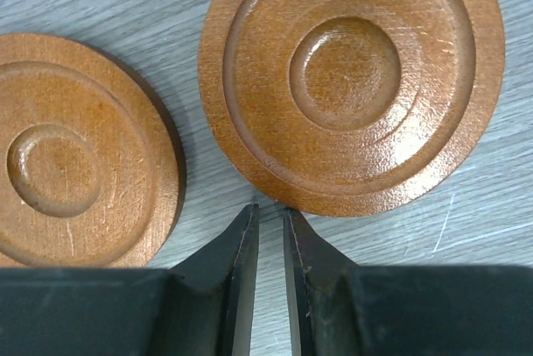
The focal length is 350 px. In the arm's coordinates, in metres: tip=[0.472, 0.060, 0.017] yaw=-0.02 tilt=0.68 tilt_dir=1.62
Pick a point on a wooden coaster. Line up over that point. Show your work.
Wooden coaster: pixel (351, 71)
Going straight down, the gripper lands at: (270, 212)
Gap right in the image ~ 0.031 m
Gap up in the image ~ 0.058 m
Image right, in the arm's axes = (cos(yaw), sin(yaw)) = (cos(-0.02), sin(-0.02)) = (1.000, -0.020)
Image up, in the arm's axes = (-sin(yaw), cos(yaw)) = (0.020, 1.000)
Move = gap right * image right + gap up * image up = 0.031 * (1.000, -0.020) + 0.058 * (0.020, 1.000) = (0.032, 0.057) m
Goal = tip + move = (0.472, 0.060) + (0.032, 0.057) = (0.504, 0.117) m
Distance to move = sqrt(0.032**2 + 0.057**2) = 0.065 m
Lined up before the move (within 0.02 m)? 0.065 >= 0.02, so no
